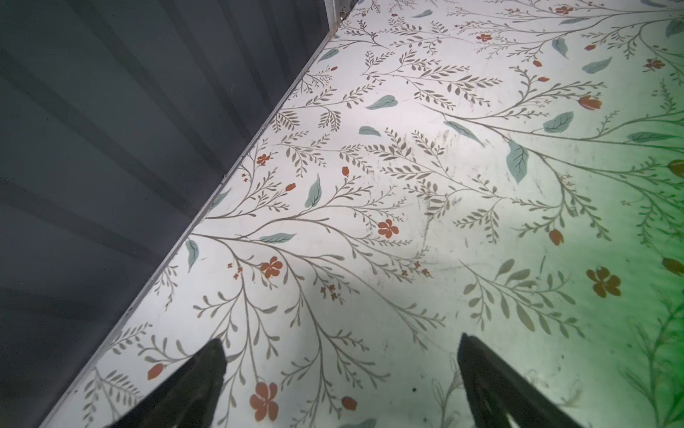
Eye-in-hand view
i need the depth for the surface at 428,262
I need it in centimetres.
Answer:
The depth is 16.1 cm.
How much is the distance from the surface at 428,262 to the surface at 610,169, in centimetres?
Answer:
approx 14.5 cm
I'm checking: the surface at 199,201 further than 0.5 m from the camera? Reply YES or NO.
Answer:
NO
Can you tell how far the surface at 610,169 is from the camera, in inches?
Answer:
I'd estimate 6.7 in.
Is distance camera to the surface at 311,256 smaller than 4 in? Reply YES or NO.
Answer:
NO
